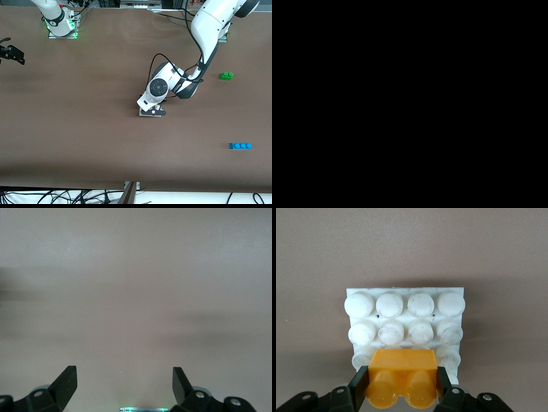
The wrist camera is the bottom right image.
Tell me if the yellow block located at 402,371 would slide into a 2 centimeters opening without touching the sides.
no
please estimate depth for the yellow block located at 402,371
Close to 139 millimeters.
